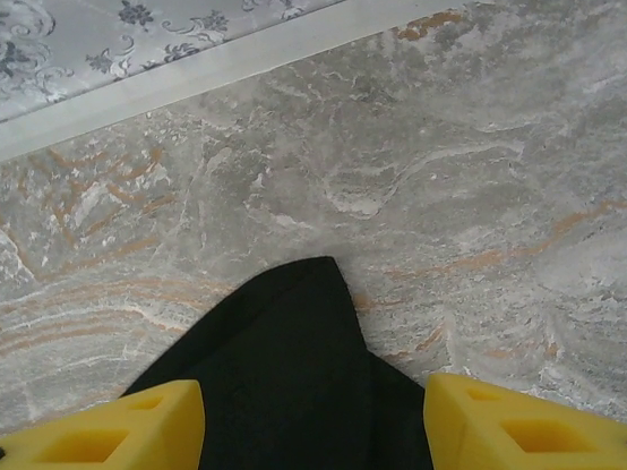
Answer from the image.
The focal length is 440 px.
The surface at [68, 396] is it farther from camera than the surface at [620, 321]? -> Yes.
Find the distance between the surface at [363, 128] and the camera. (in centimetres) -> The depth of the surface at [363, 128] is 16.0 cm.
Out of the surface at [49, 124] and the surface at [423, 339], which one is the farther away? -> Of the surface at [49, 124] and the surface at [423, 339], the camera is farther from the surface at [49, 124].
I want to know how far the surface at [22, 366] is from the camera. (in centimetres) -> Relative to the camera, the surface at [22, 366] sits at a depth of 16.7 cm.
